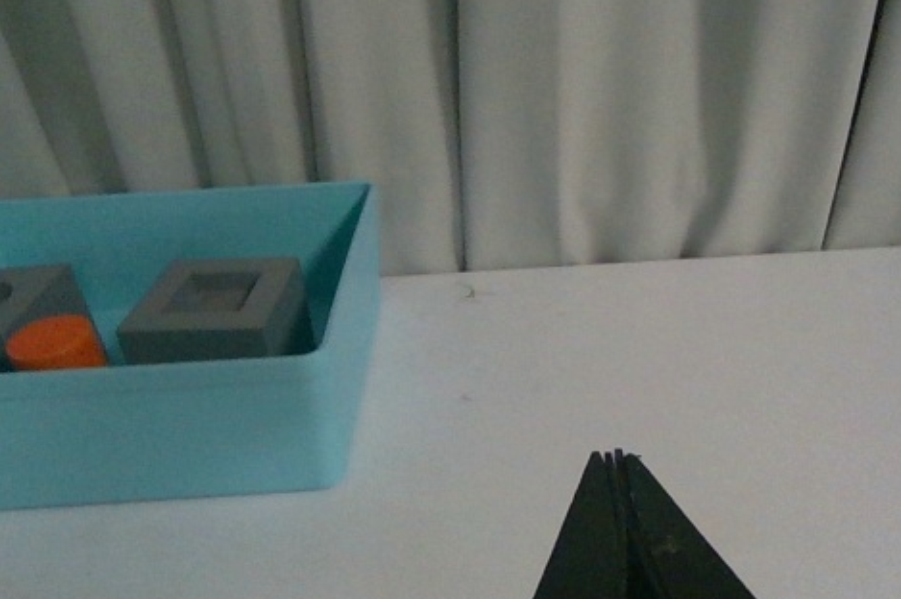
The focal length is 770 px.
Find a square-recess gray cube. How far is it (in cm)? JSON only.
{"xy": [210, 308], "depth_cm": 48.7}
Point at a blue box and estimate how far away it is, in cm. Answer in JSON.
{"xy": [262, 444], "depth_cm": 42.9}
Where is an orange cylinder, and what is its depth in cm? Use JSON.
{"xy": [62, 342], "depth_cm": 44.9}
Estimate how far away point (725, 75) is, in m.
0.604
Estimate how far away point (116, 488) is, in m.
0.445
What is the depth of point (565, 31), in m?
0.556
